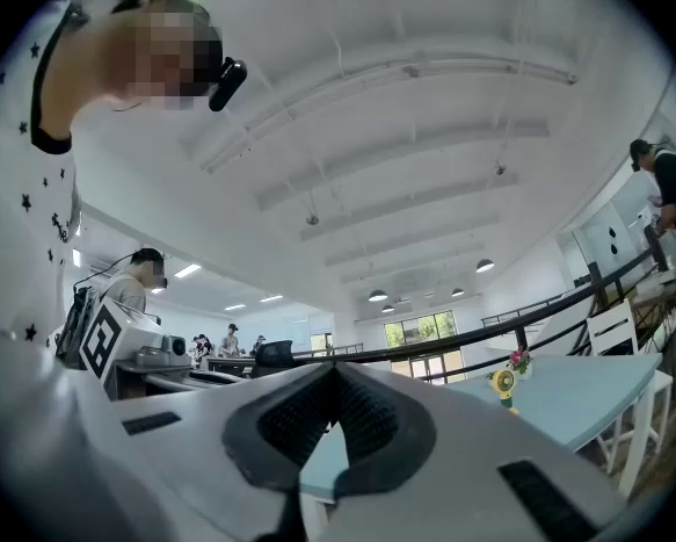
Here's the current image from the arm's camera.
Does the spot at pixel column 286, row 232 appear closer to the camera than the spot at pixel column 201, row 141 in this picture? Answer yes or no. no
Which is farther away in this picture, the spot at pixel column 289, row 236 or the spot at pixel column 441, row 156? the spot at pixel column 289, row 236
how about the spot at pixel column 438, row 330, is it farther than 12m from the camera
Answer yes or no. no
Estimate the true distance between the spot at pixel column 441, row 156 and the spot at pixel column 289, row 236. approximately 3.34m
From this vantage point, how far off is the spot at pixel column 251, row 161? approximately 2.13m
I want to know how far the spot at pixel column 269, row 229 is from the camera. approximately 3.14m
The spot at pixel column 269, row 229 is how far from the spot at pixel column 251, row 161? approximately 1.27m
